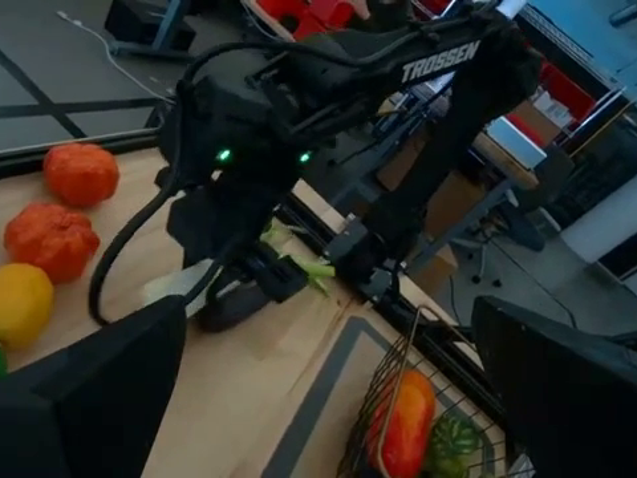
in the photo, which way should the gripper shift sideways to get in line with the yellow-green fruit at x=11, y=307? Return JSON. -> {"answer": "left"}
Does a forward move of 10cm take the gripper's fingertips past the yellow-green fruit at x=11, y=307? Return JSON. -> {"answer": false}
